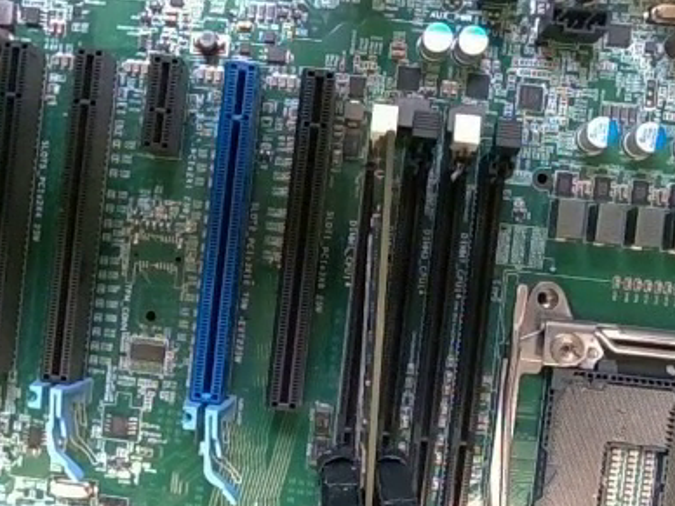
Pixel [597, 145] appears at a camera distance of eighteen centimetres.
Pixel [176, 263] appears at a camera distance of nineteen centimetres.
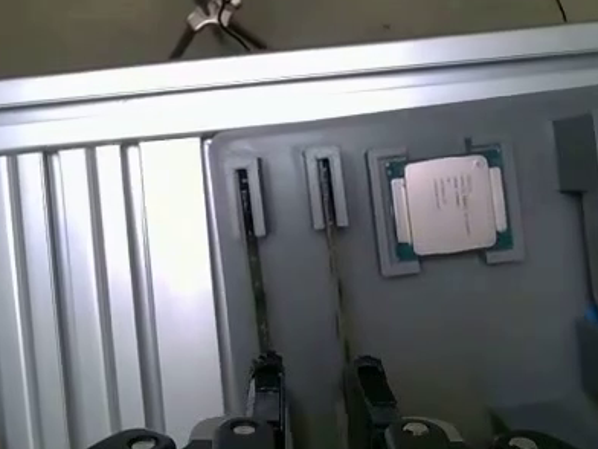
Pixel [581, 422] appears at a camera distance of twenty-nine centimetres.
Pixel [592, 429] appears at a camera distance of twenty-nine centimetres.
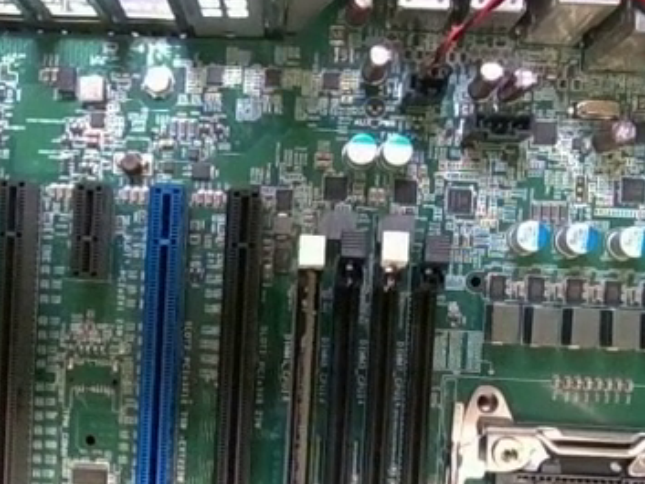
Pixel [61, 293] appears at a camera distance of nineteen centimetres.
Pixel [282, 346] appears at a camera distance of nineteen centimetres.
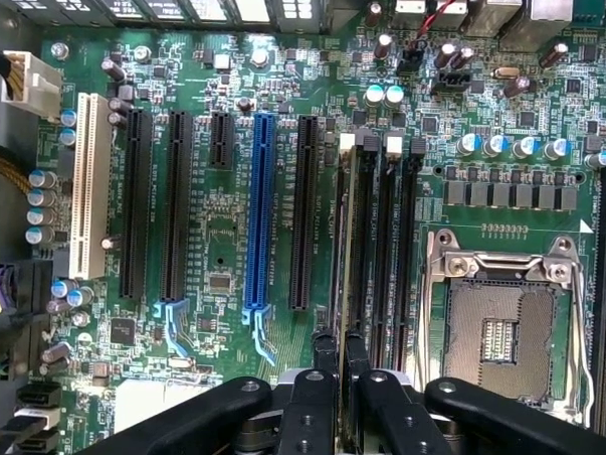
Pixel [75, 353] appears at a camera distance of twenty centimetres.
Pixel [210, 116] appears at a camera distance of nineteen centimetres.
